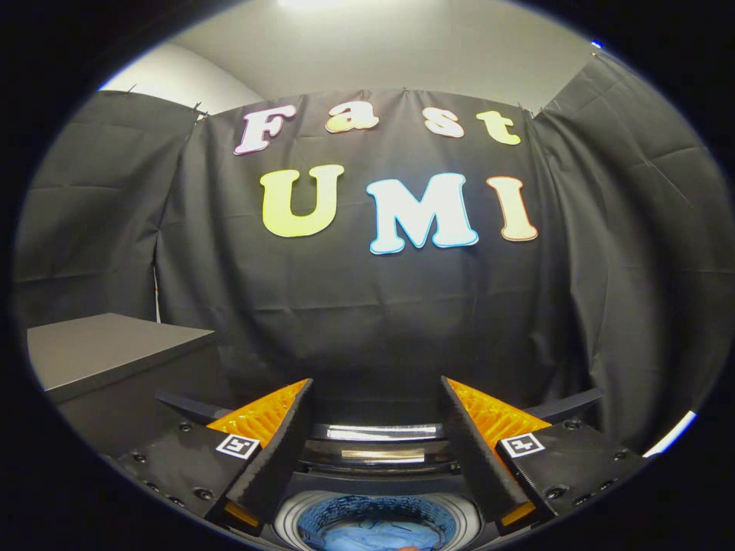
(1) Need to know the nearer one: the surface at [461, 282] or the surface at [328, 141].
Solution: the surface at [461, 282]
(2) Guess how far the surface at [504, 163] is from the lens.
Solution: 79.6 centimeters
(3) Checking: how far is the surface at [458, 232] from my camera right now?
Solution: 76.5 centimeters
(4) What's the distance to the surface at [322, 102] from the camera position?
Solution: 89.3 centimeters
(5) How far from the camera would you say the surface at [484, 171] is?
Solution: 79.4 centimeters
(6) How far does the camera sit from the surface at [597, 317]?
Solution: 52.7 centimeters
